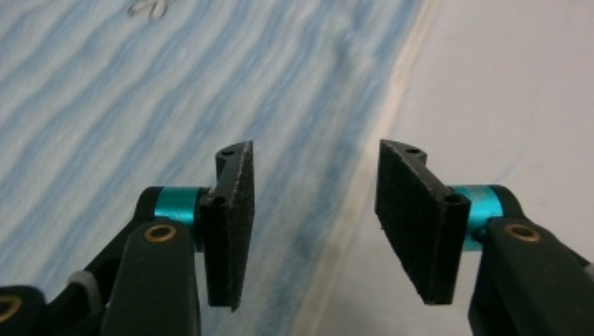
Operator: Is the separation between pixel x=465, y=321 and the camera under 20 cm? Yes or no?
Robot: Yes.
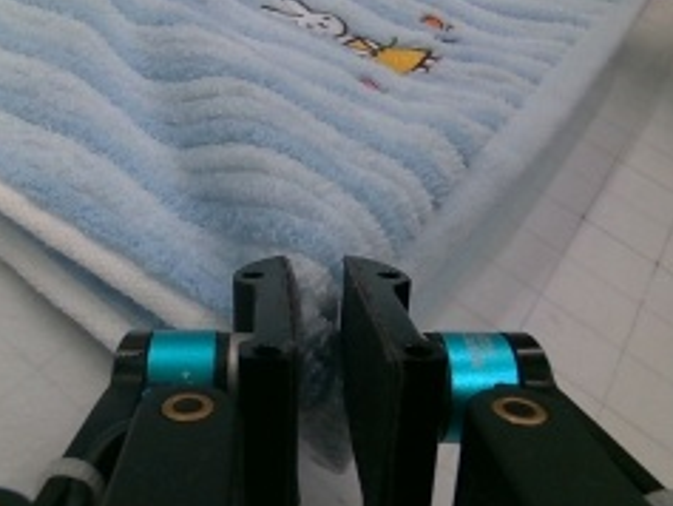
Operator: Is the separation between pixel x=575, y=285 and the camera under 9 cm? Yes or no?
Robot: No.
